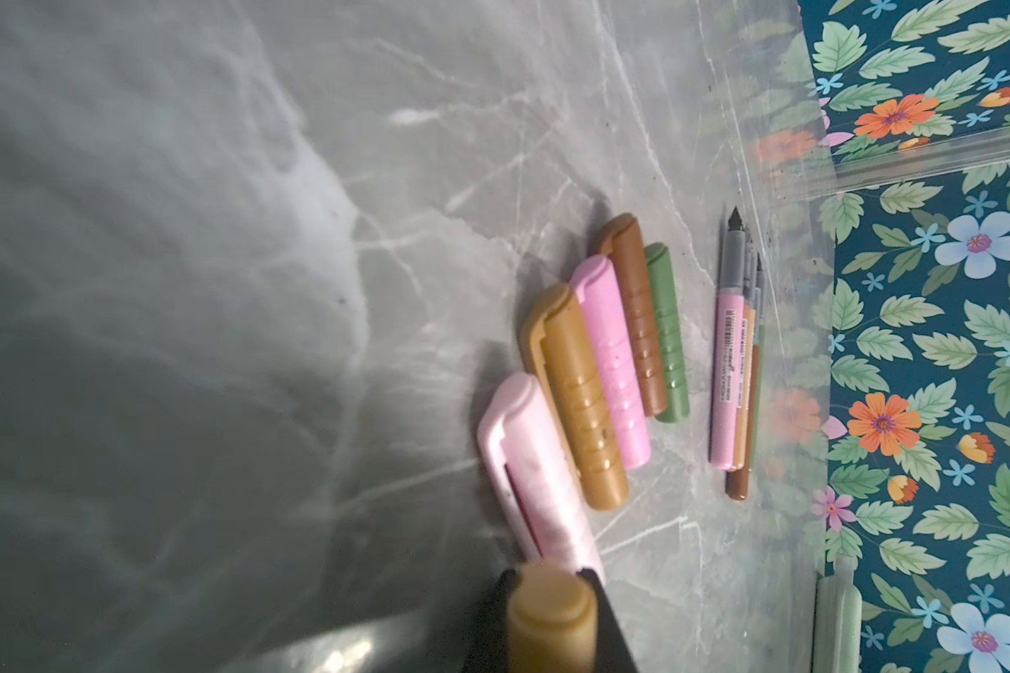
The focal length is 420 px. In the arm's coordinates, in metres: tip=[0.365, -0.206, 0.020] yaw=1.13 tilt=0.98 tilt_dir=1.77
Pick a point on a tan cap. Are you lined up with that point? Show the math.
Tan cap: at (551, 630)
Where the gripper would land if lowered straight down: (514, 584)
Offset right in the image ≈ -0.023 m (measured in the arm's xy plane; from this camera angle, the point appears right of the landing spot)
Offset up in the image ≈ 0.010 m (measured in the arm's xy plane; from this camera angle, the point appears below the landing spot)
Image right, in the arm's axes = (cos(yaw), sin(yaw)) = (cos(1.13), sin(1.13)) = (0.427, 0.904)
Image up, in the arm's axes = (-sin(yaw), cos(yaw)) = (-0.904, 0.427)
Move = offset right × image right + offset up × image up = -0.023 × (0.427, 0.904) + 0.010 × (-0.904, 0.427) = (-0.019, -0.017) m
Goal = tip + move = (0.365, -0.206) + (-0.019, -0.017) = (0.346, -0.223) m
Distance to move = √((-0.019)² + (-0.017)²) = 0.025 m
Lined up (within 0.02 m)? 0.025 ≥ 0.02, so no
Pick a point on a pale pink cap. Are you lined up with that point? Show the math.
Pale pink cap: at (527, 456)
Where the gripper would land if lowered straight down: (514, 584)
Offset right in the image ≈ -0.008 m (measured in the arm's xy plane; from this camera angle, the point appears right of the landing spot)
Offset up in the image ≈ 0.031 m
Image right, in the arm's axes = (cos(yaw), sin(yaw)) = (cos(1.13), sin(1.13)) = (0.427, 0.904)
Image up, in the arm's axes = (-sin(yaw), cos(yaw)) = (-0.904, 0.427)
Move = offset right × image right + offset up × image up = -0.008 × (0.427, 0.904) + 0.031 × (-0.904, 0.427) = (-0.031, 0.006) m
Goal = tip + move = (0.365, -0.206) + (-0.031, 0.006) = (0.334, -0.200) m
Distance to move = √((-0.031)² + 0.006²) = 0.032 m
Lined up (within 0.02 m)? 0.032 ≥ 0.02, so no
